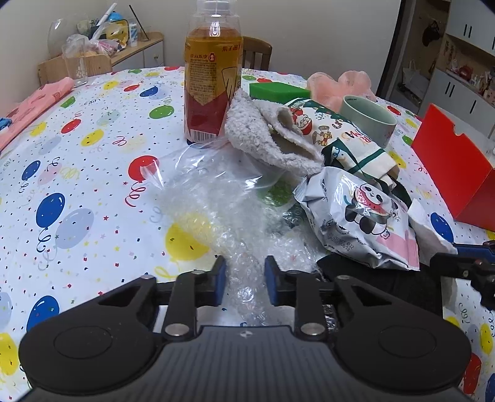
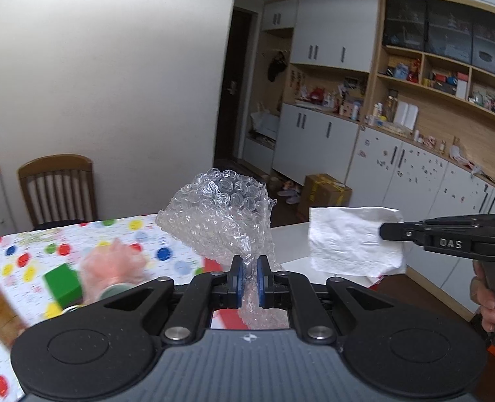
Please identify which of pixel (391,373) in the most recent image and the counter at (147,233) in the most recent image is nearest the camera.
pixel (391,373) in the most recent image

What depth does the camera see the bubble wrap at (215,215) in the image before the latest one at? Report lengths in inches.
roughly 8 in

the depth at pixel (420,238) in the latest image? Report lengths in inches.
roughly 7 in

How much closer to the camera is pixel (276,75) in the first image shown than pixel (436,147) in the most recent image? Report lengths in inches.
39 in

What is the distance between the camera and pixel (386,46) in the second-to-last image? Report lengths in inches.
roughly 36 in

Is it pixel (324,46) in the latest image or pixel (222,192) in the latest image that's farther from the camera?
pixel (324,46) in the latest image

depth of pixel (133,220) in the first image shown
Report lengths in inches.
roughly 8 in

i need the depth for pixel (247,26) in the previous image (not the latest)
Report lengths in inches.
roughly 37 in

